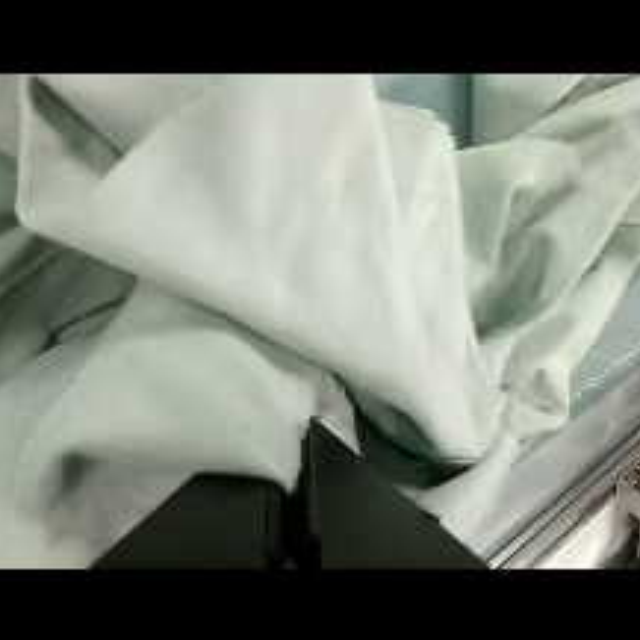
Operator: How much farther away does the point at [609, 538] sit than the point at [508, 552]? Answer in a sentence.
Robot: Along the viewing axis, the point at [609, 538] lies beyond the point at [508, 552] by 9.9cm.
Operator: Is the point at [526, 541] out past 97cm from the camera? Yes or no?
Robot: no
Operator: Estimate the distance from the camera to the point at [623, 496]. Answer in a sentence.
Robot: Relative to the camera, the point at [623, 496] sits at a depth of 49.9cm.
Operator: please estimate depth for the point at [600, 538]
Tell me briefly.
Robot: The point at [600, 538] is at a depth of 49.9cm.
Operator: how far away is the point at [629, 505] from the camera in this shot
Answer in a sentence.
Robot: The picture puts the point at [629, 505] at a depth of 50.4cm.
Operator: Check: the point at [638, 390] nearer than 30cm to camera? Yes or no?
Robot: no
